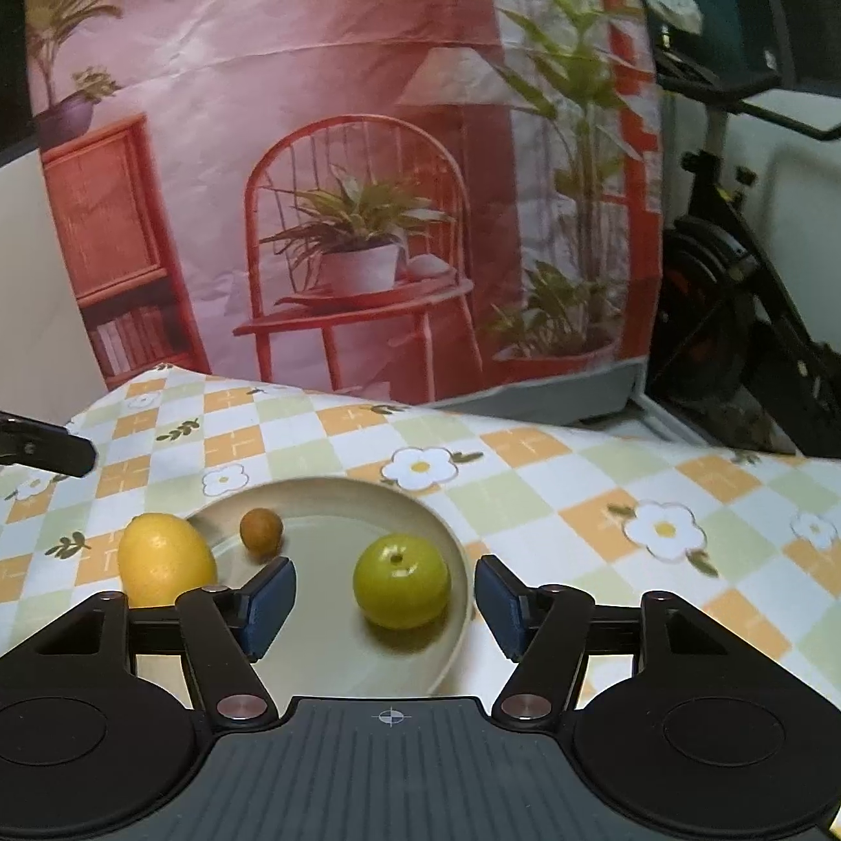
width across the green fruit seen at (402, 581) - 0.047 m
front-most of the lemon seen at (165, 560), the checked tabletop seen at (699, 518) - the lemon
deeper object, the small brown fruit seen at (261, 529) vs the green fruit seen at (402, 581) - the small brown fruit
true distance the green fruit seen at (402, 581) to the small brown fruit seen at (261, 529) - 0.102 m
